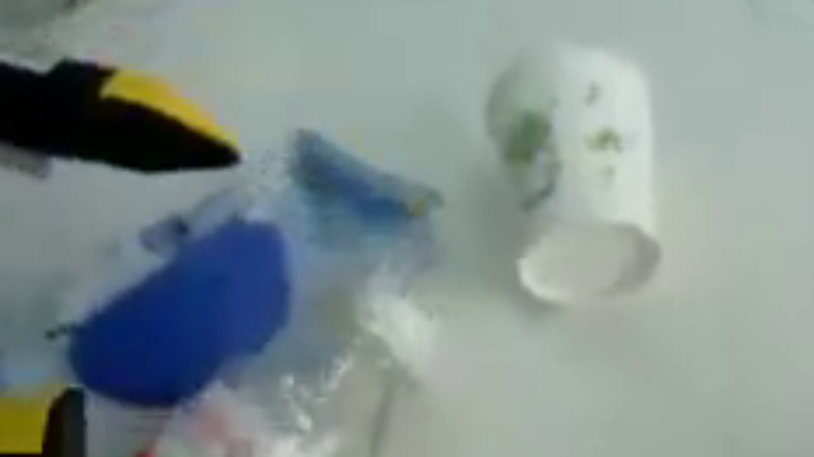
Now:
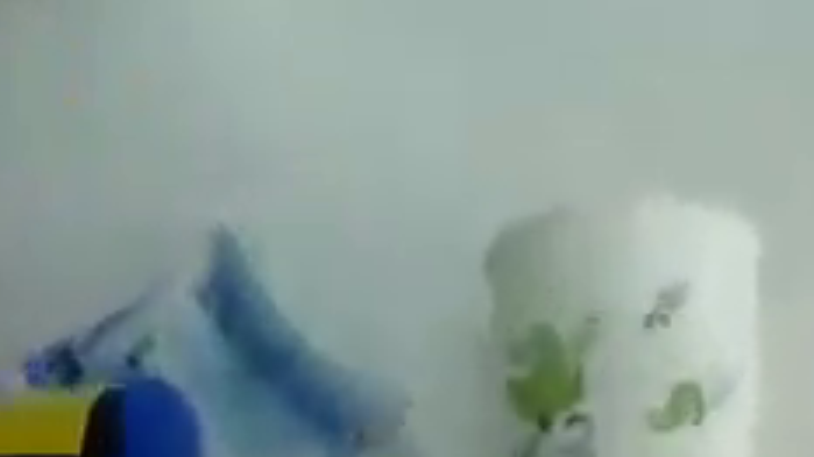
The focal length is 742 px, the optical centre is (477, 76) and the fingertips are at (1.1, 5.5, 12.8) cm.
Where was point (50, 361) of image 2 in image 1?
[162, 228]
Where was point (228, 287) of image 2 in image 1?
[314, 160]
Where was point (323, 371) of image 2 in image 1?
[386, 181]
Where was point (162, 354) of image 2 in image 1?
[259, 206]
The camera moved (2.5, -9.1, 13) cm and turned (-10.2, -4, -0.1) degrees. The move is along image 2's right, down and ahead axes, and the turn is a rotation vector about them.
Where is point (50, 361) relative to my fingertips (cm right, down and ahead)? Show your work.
In image 1: (162, 228)
Lens distortion: too large to triangulate
Depth ~ 22.3 cm
Right of the camera ~ -15.5 cm
Down from the camera ~ 10.4 cm
From the fingertips = (right, down, depth) - fingertips = (-15.5, 10.4, 22.3) - (1.1, 5.5, 12.8) = (-16.6, 4.9, 9.5) cm
Would the fingertips close on that exact spot? no
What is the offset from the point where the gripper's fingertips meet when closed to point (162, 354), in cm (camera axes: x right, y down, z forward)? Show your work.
In image 1: (259, 206)
Lens distortion: too large to triangulate
Depth ~ 21.4 cm
Right of the camera ~ -10.3 cm
Down from the camera ~ 9.1 cm
From the fingertips = (right, down, depth) - fingertips = (-10.3, 9.1, 21.4) - (1.1, 5.5, 12.8) = (-11.4, 3.6, 8.6) cm
Would the fingertips close on that exact spot? no
